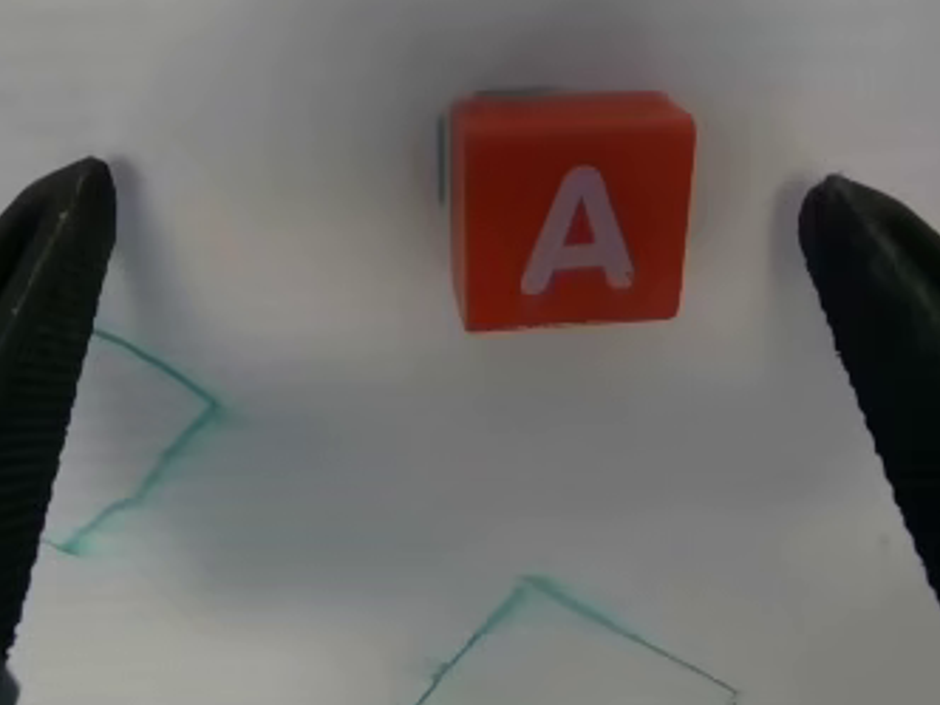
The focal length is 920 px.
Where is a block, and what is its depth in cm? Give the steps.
Pixel: (570, 213)
Endpoints: (452, 213), (690, 208)
Span in the image = √((690 − 452)² + (213 − 208)²) = 238 px
Real span ≈ 3.1 cm
Distance = focal length × real span ÷ span in the image = 920 × 3.1 ÷ 238 = 12.0 cm
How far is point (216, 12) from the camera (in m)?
0.12
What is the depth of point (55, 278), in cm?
10.4
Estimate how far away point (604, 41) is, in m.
0.13
